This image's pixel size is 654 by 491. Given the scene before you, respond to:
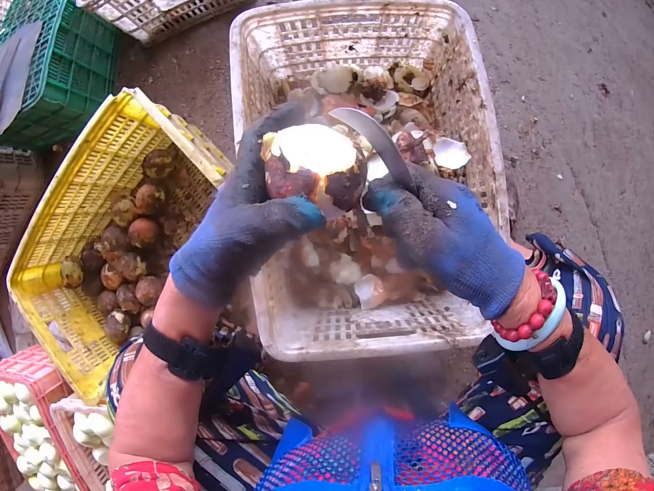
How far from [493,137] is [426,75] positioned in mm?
291

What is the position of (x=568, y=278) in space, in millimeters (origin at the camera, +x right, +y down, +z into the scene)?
(286, 28, 315)

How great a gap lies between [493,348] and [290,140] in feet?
0.769

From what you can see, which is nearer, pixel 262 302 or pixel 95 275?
pixel 262 302

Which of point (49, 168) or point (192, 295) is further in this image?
point (49, 168)

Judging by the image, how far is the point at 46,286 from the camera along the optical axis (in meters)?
0.579

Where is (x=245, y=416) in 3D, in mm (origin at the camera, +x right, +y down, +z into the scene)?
(-96, 201, 349)

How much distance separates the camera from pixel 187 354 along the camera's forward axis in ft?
0.802

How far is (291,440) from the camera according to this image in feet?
1.011

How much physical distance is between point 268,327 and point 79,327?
517 millimetres

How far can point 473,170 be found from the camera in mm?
482

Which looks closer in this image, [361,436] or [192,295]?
[192,295]

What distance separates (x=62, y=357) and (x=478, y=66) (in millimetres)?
902

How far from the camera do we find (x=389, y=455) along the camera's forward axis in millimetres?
236

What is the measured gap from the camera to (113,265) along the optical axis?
670mm

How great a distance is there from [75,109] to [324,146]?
27.90 inches

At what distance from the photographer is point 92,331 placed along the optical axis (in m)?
0.617

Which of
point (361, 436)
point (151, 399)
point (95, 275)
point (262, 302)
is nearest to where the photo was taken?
point (151, 399)

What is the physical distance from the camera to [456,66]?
46.2cm

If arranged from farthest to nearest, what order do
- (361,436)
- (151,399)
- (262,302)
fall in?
(262,302)
(361,436)
(151,399)

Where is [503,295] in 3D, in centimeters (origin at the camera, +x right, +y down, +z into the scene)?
(12.1, 3.1, 20.3)

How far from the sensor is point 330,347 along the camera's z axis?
436mm

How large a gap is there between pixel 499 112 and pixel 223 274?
0.754 m
